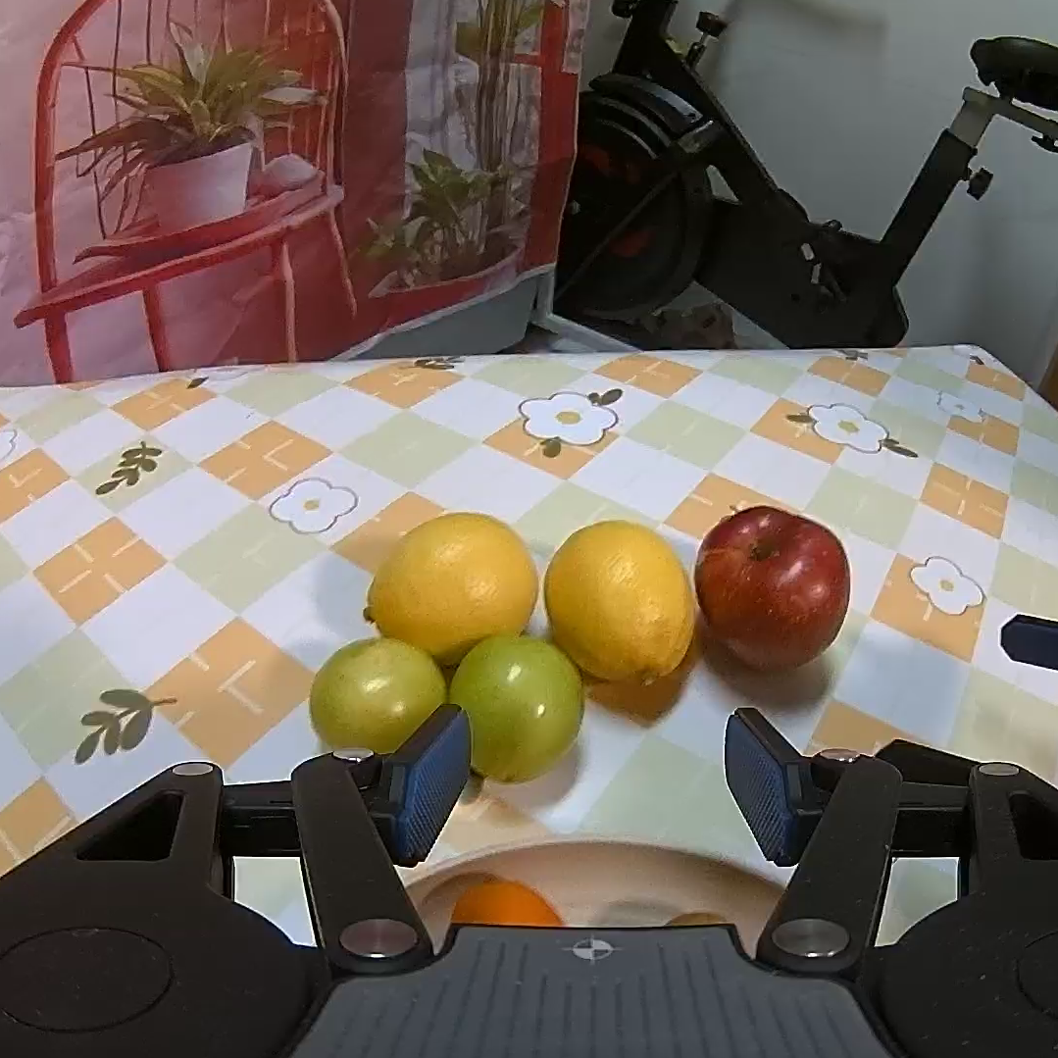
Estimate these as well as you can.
Query: Teleop here, how wide is the red apple so I can set the jaws?
Result: roughly 2.4 inches
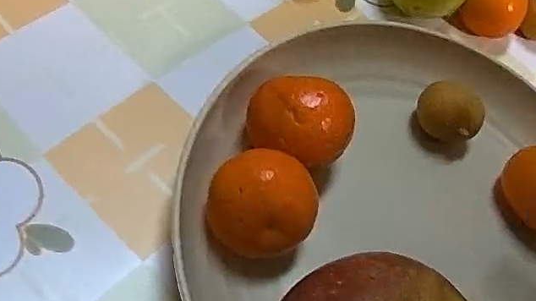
Query: Teleop here, how wide is the small tan fruit @ 450,114 so I can set the jaws?
Result: roughly 1.2 inches
